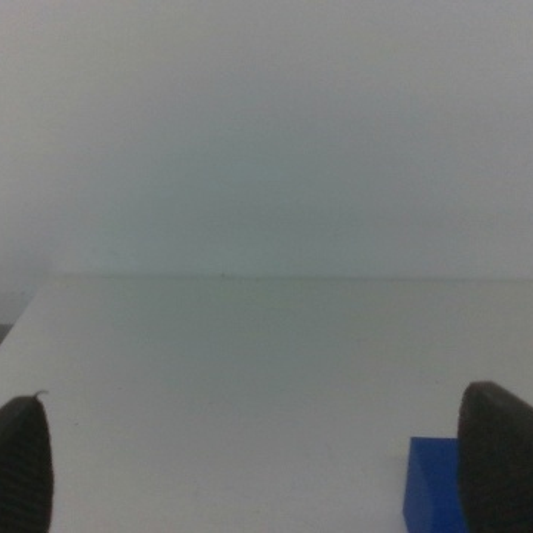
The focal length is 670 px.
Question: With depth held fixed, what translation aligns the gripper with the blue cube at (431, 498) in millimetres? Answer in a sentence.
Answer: That's 91 mm to the right and 145 mm down.

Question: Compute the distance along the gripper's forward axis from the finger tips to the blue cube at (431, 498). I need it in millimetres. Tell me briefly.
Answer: 159 mm or so.

